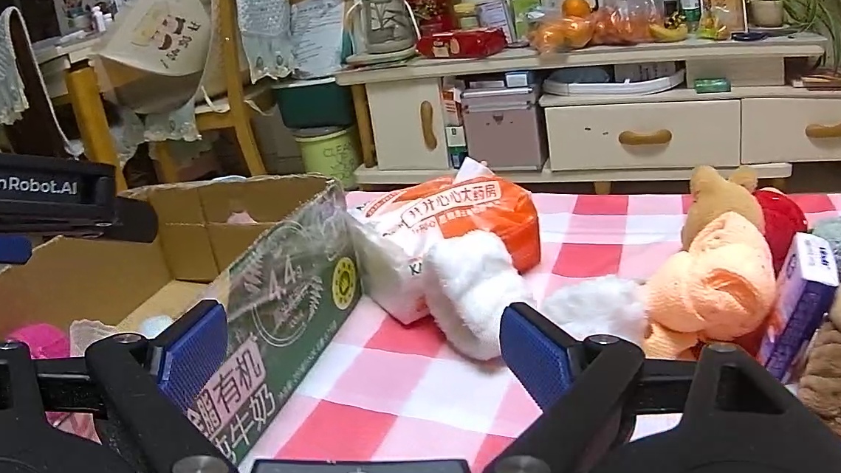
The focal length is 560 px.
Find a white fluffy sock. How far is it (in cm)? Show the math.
Position in the image: (469, 292)
Edges: (433, 318), (517, 270)
Span in the image = sqrt((517 - 433)^2 + (318 - 270)^2) = 97 px
True span: about 5.8 cm
Depth = focal length * true span / span in the image = 560 * 5.8 / 97 = 33.5 cm
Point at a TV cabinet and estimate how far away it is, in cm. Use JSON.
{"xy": [639, 122], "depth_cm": 122.4}
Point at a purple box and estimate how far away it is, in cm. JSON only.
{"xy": [800, 300], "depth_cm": 20.2}
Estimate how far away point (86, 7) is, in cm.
250.5
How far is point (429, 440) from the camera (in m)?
0.259
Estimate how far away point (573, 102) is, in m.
1.288
